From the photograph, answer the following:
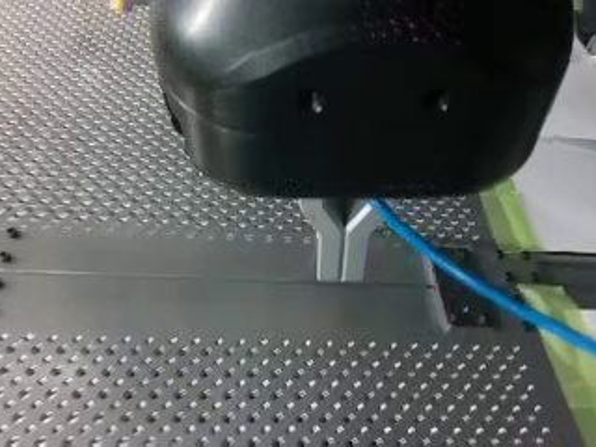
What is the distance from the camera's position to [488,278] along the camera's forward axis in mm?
589

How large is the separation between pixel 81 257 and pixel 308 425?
0.267 metres

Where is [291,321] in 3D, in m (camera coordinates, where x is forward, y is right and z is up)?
(0.524, -0.006, -0.091)

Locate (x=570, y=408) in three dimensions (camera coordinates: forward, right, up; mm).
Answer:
(500, 243, -165)

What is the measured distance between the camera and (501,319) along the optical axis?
1.822ft

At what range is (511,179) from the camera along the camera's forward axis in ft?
2.301

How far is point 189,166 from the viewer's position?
64.6 cm

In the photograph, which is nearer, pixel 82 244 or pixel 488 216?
pixel 82 244

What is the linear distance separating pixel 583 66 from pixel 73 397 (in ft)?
3.069

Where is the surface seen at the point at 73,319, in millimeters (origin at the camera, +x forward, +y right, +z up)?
(497, -197, -84)

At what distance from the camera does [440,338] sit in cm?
53.3

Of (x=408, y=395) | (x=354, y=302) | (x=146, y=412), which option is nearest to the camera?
(x=146, y=412)

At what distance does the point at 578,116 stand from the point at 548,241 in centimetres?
28.8

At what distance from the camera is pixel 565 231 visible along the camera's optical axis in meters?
0.656

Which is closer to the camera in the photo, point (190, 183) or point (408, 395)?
point (408, 395)

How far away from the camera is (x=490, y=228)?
0.642 m

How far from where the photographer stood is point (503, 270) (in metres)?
0.600

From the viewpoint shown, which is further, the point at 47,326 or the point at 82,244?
the point at 82,244

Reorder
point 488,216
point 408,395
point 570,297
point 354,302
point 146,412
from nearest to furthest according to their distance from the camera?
point 146,412 → point 408,395 → point 354,302 → point 570,297 → point 488,216

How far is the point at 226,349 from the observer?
1.630 ft

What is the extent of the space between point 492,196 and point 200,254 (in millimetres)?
355

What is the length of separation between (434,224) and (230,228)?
0.750 feet

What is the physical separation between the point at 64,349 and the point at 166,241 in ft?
0.467
